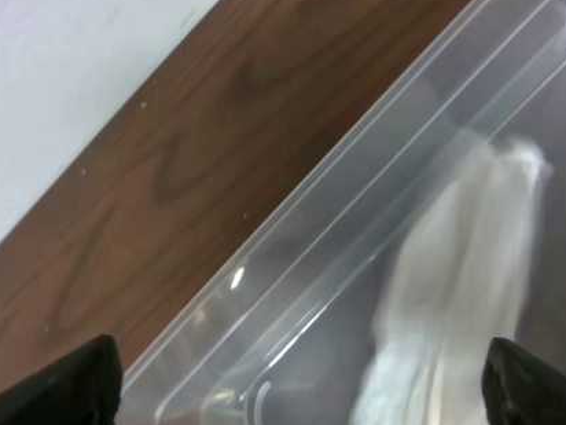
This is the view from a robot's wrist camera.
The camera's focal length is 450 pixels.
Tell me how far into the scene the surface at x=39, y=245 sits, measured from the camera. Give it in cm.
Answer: 36.2 cm
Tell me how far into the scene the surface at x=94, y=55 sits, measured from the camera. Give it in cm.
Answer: 31.9 cm
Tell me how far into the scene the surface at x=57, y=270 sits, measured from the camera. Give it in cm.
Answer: 34.6 cm
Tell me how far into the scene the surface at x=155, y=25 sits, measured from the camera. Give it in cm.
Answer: 33.3 cm
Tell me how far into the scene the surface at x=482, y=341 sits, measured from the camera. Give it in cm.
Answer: 19.1 cm
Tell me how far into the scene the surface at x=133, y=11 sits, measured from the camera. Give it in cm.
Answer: 31.6 cm
